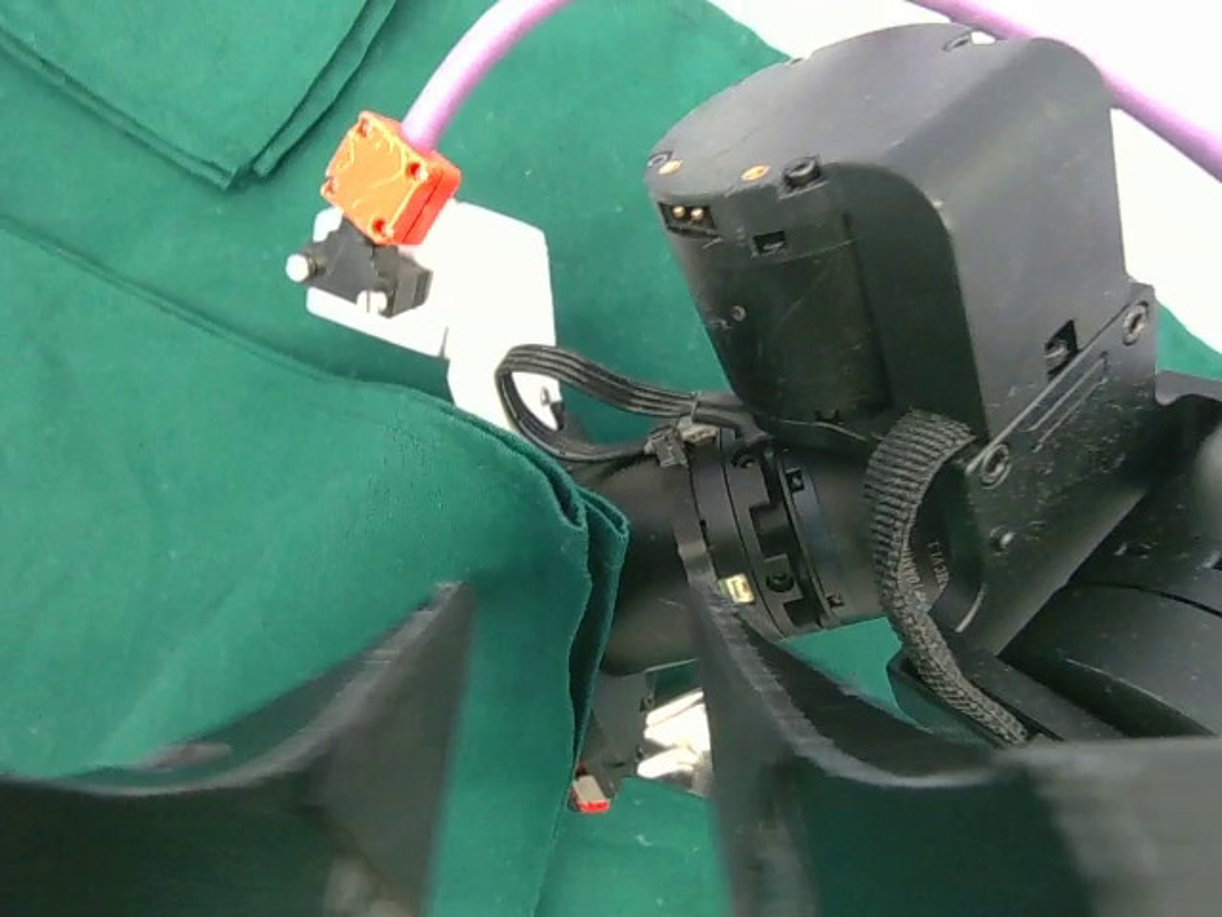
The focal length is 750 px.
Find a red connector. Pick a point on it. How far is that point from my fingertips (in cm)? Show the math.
Where the fingertips would meet: at (582, 587), depth ≈ 14.8 cm
Red connector: at (392, 190), depth ≈ 15.5 cm
Ahead = object depth - fingertip depth = 15.5 - 14.8 = 0.7 cm
Right of the fingertips ≈ -4.0 cm
Down from the fingertips ≈ -8.2 cm
Total distance = sqrt(ahead^2 + right^2 + down^2) = sqrt(0.7^2 + (-4.0)^2 + (-8.2)^2) = 9.2 cm
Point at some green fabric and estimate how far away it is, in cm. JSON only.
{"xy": [218, 85], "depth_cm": 25.4}
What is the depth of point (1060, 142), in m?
0.094
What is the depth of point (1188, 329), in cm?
34.0
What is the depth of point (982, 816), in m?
0.036
